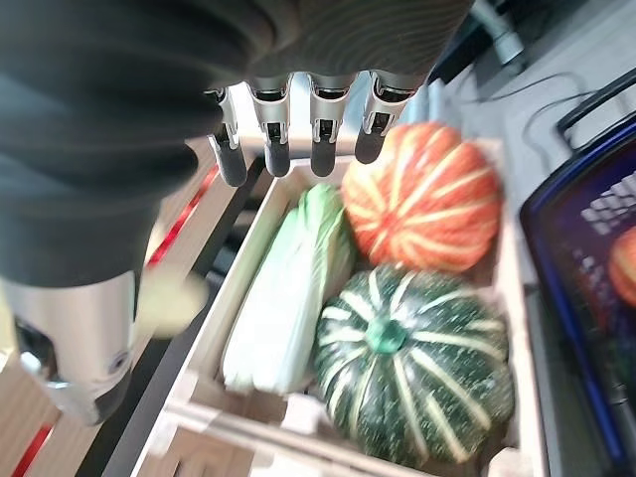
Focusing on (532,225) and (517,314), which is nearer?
(517,314)

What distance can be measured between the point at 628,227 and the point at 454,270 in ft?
0.880

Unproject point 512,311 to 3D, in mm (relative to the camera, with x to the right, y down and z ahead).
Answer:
(227, 64, 341)

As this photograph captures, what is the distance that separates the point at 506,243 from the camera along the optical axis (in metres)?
0.390

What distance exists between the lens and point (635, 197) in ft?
1.434

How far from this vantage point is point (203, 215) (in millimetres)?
500

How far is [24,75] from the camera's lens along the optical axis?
38 millimetres

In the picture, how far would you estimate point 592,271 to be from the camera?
434mm

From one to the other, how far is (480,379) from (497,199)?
0.222 m

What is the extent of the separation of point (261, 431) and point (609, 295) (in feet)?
1.570

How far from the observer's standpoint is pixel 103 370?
7.0cm

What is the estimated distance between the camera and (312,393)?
0.407 metres

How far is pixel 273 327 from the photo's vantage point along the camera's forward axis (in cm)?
40.5

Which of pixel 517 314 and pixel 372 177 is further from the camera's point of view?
pixel 372 177

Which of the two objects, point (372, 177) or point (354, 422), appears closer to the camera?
point (354, 422)

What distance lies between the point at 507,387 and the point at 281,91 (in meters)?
0.332

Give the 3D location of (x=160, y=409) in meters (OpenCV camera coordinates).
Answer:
(-0.176, 0.197, 0.395)

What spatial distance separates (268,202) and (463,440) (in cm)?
42.5

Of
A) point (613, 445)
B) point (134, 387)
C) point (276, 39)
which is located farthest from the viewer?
point (134, 387)

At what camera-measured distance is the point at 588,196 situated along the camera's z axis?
1.486ft

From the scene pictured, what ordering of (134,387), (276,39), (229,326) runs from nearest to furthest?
(276,39) < (134,387) < (229,326)

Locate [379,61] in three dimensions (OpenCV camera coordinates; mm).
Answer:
(20, -49, 82)

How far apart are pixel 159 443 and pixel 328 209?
358 millimetres
